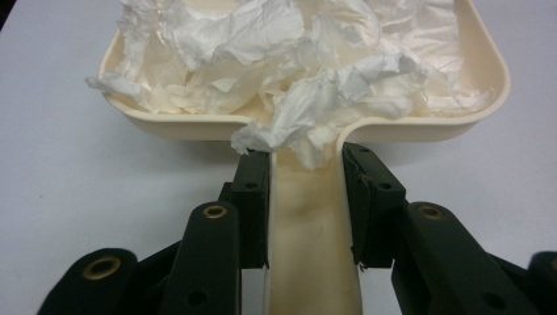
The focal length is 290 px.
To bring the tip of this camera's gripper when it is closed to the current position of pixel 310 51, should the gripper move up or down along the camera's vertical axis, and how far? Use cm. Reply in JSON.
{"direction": "up", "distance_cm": 5.1}

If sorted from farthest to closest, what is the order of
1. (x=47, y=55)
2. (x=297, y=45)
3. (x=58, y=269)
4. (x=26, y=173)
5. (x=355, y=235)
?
1. (x=47, y=55)
2. (x=26, y=173)
3. (x=58, y=269)
4. (x=297, y=45)
5. (x=355, y=235)

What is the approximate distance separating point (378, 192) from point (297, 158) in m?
0.036

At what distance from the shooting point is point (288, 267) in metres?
0.084

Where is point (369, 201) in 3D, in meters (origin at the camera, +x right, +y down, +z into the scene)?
(0.023, 0.011, 0.073)

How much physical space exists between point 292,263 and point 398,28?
4.58 inches

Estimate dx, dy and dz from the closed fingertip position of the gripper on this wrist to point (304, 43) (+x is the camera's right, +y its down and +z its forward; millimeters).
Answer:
(1, -54, 2)

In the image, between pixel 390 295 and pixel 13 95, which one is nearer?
pixel 390 295

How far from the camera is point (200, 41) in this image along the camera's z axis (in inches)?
4.88

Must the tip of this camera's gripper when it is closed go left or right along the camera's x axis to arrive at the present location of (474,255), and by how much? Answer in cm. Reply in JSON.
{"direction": "right", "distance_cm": 2.9}

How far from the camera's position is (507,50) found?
252 mm

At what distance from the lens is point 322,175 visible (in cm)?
9.9

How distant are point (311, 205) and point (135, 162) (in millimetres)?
129

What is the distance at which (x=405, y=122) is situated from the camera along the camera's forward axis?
98mm

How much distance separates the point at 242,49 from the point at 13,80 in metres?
0.216

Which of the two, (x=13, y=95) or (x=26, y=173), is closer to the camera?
(x=26, y=173)

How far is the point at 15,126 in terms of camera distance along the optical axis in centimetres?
19.1

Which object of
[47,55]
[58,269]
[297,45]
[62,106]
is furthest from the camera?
[47,55]

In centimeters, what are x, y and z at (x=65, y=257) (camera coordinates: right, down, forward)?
(-10.8, 5.1, 14.3)

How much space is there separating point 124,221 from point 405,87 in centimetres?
15.3

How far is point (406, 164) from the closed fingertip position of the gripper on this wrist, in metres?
0.096

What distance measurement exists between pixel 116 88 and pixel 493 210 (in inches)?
7.82

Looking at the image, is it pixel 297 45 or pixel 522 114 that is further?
pixel 522 114

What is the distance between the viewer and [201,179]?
0.169m

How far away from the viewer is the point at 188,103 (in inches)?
4.60

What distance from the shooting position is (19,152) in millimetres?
179

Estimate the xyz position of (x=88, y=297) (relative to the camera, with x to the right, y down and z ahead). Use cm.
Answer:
(-3.3, 2.4, 4.9)
